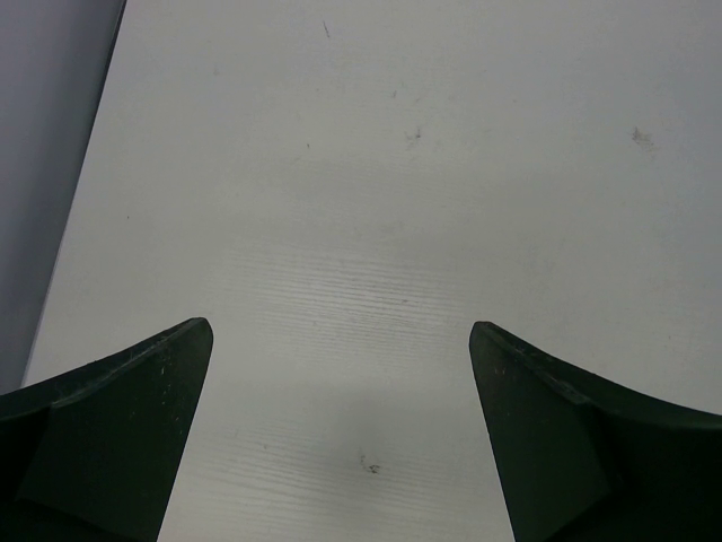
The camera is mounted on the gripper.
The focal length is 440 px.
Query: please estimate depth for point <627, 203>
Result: Approximately 366 mm.
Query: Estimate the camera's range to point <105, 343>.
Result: Approximately 353 mm.
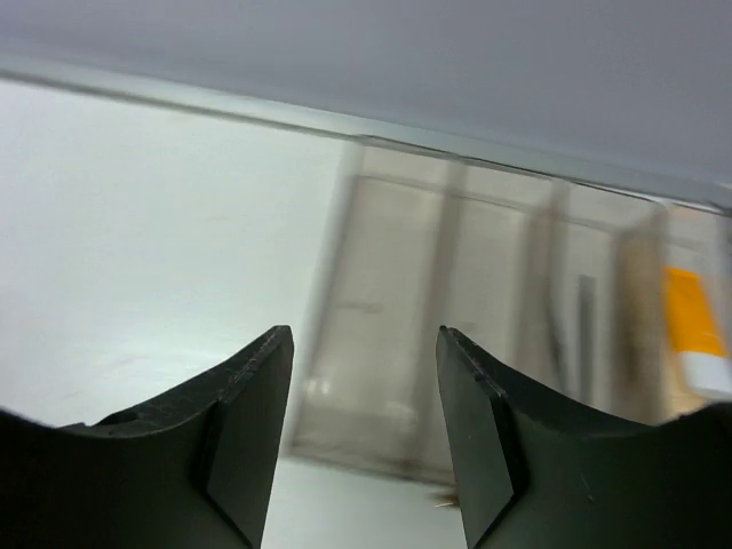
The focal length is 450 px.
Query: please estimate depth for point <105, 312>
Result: Approximately 330 mm.
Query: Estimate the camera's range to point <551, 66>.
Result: Approximately 322 mm.
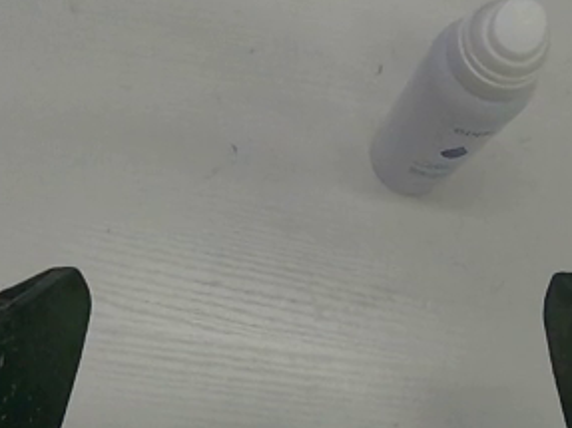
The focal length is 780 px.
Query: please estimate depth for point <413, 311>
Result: Approximately 387 mm.
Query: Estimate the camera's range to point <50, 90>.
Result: Approximately 398 mm.
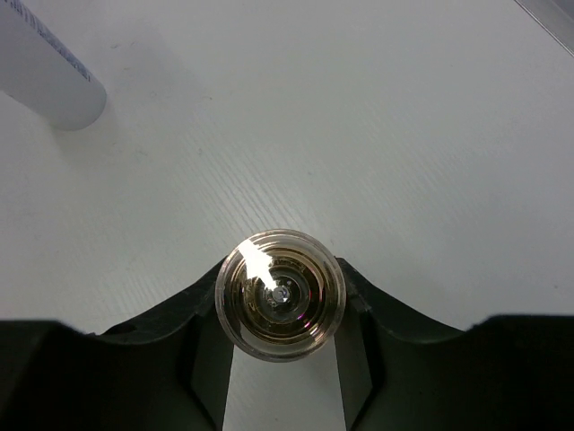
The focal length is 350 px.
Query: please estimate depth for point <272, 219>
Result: Approximately 217 mm.
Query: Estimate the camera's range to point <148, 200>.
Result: Approximately 224 mm.
